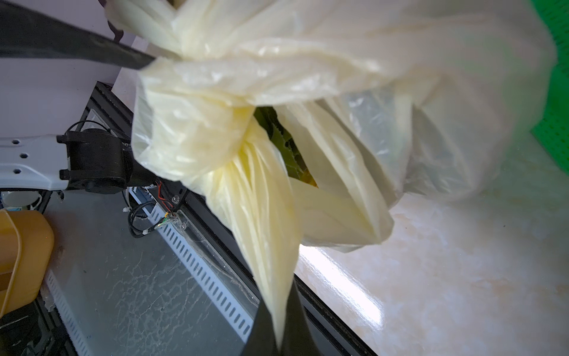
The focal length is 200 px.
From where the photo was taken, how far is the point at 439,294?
0.801ft

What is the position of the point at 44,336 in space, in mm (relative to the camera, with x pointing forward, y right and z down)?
(522, -611, 406)

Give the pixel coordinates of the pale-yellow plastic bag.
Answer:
[338,47]

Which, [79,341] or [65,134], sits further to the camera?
[79,341]

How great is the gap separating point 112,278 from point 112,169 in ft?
1.008

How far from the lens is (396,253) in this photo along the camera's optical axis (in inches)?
10.33

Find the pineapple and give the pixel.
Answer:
(277, 133)

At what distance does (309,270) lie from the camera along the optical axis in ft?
0.986

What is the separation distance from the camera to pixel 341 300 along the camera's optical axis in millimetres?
282

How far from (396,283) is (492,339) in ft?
0.334

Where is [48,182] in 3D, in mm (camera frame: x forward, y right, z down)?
(258, -299, 14)

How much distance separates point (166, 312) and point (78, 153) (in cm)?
31.0

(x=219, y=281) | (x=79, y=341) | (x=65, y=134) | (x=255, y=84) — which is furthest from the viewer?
(x=79, y=341)

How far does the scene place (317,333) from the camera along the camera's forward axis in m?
0.288

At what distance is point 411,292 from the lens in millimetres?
254

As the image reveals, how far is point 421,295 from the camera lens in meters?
0.250

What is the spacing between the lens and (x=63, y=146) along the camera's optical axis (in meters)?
0.271

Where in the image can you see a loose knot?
(234,130)

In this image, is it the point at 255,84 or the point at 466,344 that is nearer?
the point at 255,84

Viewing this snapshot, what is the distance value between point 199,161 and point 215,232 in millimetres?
332
